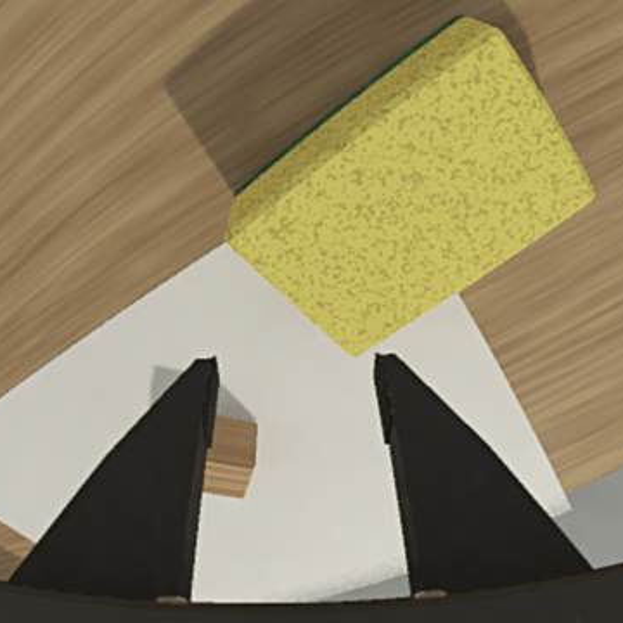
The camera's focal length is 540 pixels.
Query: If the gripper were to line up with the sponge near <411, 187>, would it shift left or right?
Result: right
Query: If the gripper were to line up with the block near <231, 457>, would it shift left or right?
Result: left
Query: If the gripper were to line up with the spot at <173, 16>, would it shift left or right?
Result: left
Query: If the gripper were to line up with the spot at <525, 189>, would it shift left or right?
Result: right
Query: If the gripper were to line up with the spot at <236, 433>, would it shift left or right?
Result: left
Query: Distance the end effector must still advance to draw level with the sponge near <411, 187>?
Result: roughly 0.048 m
